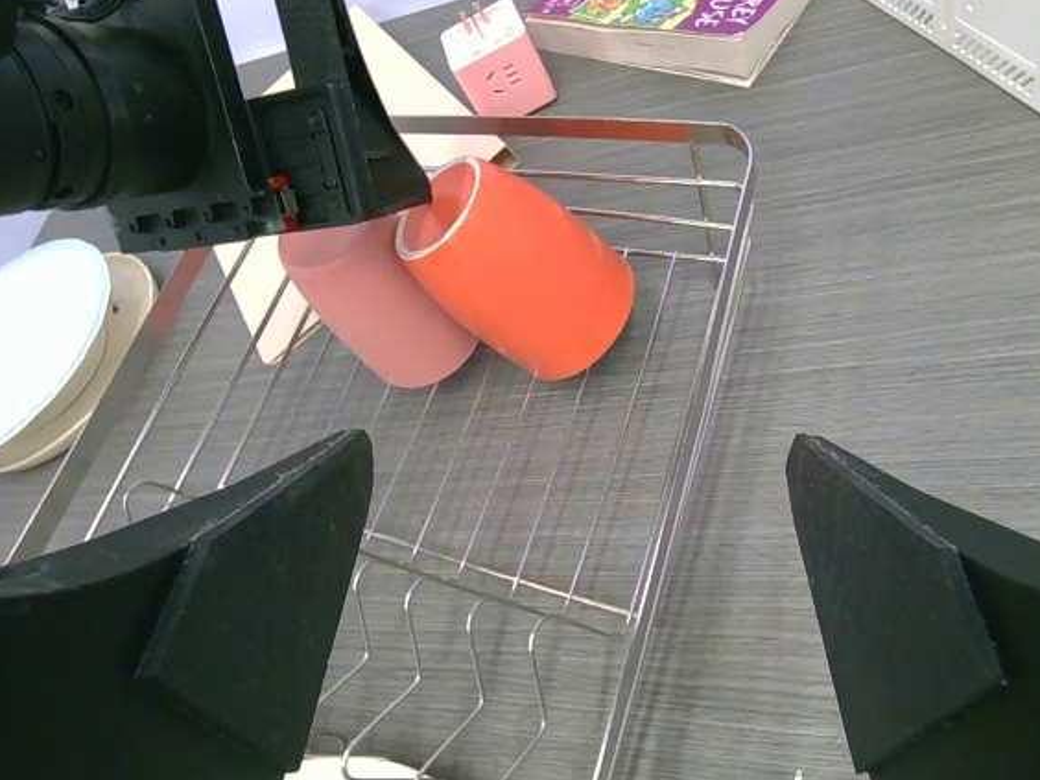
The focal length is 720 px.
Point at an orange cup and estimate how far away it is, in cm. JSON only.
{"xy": [509, 262], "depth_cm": 32.9}
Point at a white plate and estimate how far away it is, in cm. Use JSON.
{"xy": [52, 290], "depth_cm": 58.5}
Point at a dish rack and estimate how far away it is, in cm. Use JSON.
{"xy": [509, 585], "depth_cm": 37.4}
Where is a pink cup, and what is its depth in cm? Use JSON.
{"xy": [347, 271], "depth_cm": 34.7}
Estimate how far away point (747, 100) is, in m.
0.477
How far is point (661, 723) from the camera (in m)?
0.317
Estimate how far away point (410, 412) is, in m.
0.451
